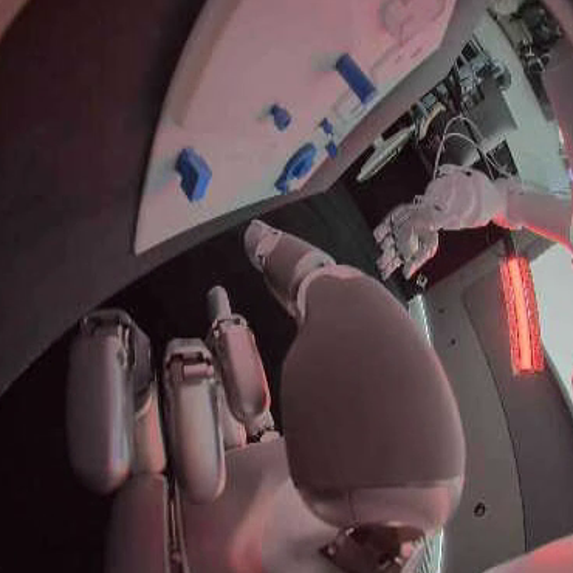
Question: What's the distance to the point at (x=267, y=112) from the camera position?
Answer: about 0.144 meters

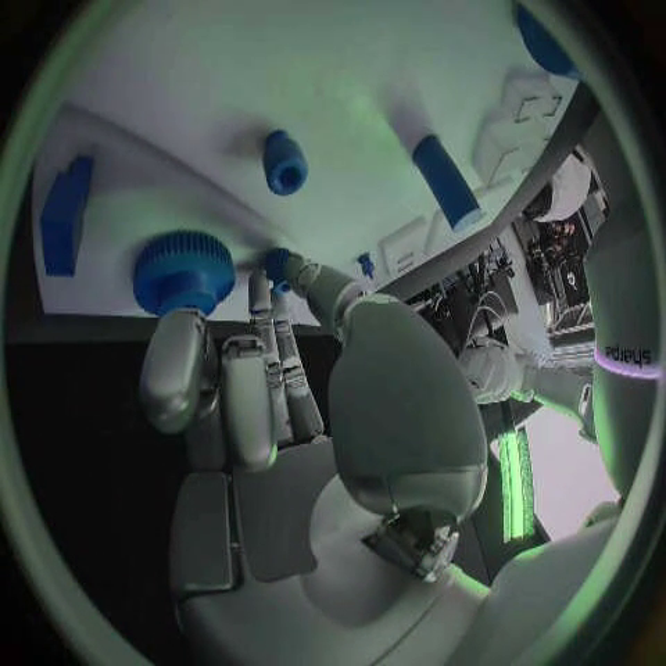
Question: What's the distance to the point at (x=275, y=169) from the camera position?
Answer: about 0.046 meters

